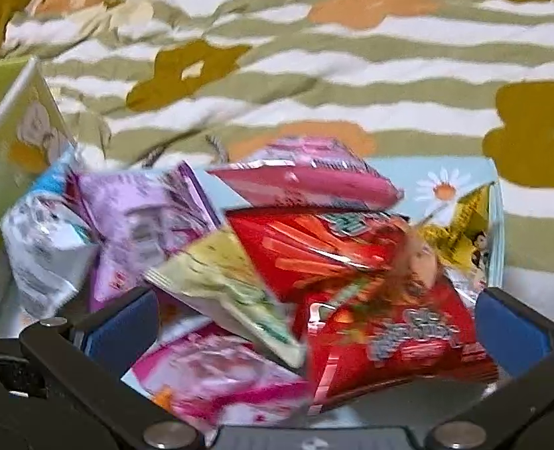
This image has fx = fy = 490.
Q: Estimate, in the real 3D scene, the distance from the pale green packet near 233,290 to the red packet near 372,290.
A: 3.6 inches
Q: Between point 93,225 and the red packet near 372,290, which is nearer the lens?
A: The red packet near 372,290
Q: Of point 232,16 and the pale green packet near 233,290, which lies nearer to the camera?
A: The pale green packet near 233,290
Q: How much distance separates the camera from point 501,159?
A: 24.9 inches
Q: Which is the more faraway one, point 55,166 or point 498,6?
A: Point 498,6
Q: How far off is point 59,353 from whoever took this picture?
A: 3.2 inches
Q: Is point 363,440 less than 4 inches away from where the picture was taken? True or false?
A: True
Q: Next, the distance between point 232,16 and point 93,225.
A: 33.6 inches
